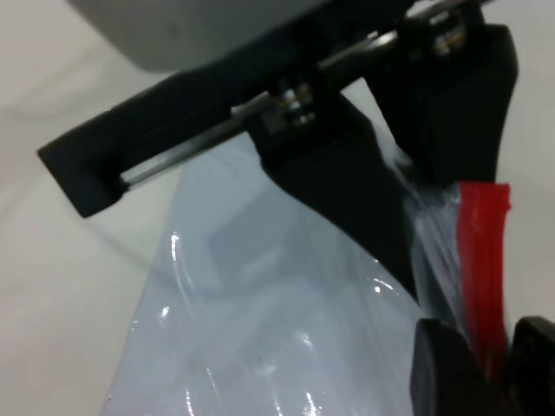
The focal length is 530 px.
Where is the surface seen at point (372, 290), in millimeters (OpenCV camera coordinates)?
(51, 40, 268)

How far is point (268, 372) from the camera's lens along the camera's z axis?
25.9cm

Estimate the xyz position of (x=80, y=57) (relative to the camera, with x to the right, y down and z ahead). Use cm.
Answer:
(-12.5, -10.1, 34.5)

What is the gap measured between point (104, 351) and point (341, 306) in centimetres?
12.8

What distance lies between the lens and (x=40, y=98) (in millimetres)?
340

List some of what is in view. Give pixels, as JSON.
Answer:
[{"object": "red zipper", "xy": [481, 260]}]

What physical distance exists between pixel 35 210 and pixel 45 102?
0.072m

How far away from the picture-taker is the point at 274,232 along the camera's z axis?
0.942 feet

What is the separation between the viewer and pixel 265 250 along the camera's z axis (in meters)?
0.283

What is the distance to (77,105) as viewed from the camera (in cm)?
33.4

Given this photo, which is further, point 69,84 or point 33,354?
point 69,84

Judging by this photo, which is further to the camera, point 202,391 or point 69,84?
point 69,84

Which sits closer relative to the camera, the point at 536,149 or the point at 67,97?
the point at 536,149

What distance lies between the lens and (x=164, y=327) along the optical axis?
28.4cm

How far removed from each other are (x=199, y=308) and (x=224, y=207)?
59 millimetres

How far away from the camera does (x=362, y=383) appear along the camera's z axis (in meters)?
0.251

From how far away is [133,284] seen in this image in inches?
11.53

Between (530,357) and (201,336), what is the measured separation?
0.594 ft
